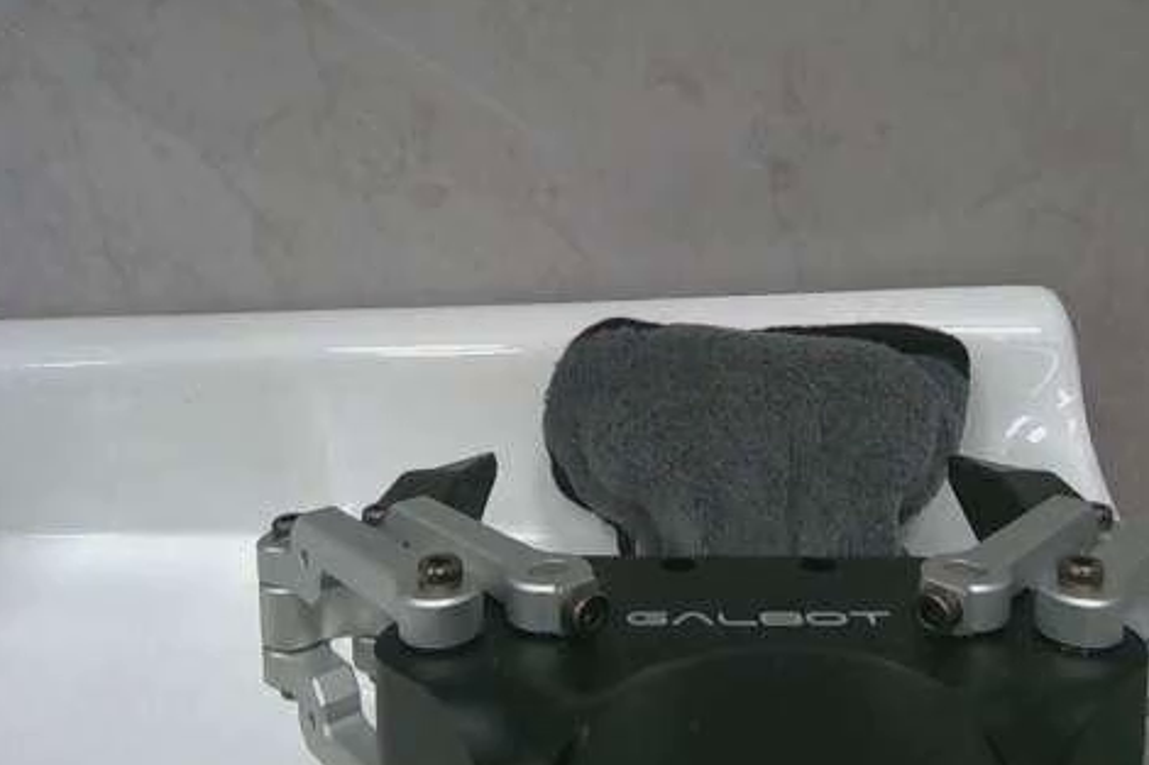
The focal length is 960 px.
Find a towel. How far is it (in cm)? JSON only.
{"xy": [744, 441], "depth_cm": 22.2}
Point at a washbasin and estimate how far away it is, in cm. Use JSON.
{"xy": [204, 355], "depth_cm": 28.3}
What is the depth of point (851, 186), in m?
0.28
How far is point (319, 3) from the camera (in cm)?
25.4
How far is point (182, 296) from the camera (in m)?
0.30
